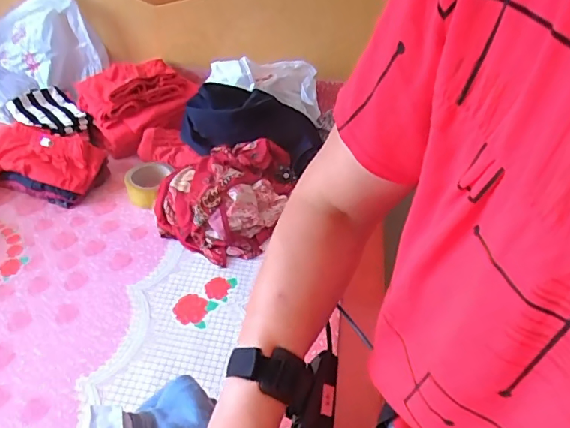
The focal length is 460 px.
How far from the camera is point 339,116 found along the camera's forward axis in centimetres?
33.0

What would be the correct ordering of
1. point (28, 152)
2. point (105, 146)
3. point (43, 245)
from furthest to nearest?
point (105, 146) → point (28, 152) → point (43, 245)

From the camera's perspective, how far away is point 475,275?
25.0 cm

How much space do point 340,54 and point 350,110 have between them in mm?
964

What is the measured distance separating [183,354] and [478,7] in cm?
57.4

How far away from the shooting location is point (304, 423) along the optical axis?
37.6cm

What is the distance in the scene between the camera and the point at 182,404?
0.429 metres

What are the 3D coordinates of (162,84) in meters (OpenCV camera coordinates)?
(-0.264, -0.278, 0.987)

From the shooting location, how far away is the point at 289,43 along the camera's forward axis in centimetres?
115.8

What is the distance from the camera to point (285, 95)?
103.4cm

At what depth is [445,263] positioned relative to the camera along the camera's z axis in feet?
0.902

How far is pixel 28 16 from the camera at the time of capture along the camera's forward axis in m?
1.032

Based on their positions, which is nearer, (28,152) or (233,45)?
(28,152)

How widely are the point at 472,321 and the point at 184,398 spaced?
289 mm

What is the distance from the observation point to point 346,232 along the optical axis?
15.35 inches

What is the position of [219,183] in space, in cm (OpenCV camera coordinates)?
(-11.6, -5.4, 81.4)

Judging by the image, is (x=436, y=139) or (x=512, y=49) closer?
(x=512, y=49)

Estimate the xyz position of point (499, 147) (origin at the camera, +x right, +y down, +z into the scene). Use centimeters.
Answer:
(10.7, -3.3, 23.6)

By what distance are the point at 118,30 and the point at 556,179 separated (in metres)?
1.107

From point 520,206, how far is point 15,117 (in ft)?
3.447

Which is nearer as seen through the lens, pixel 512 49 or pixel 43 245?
pixel 512 49

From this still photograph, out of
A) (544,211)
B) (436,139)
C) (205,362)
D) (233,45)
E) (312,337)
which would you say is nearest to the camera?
(544,211)

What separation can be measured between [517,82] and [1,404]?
26.55 inches
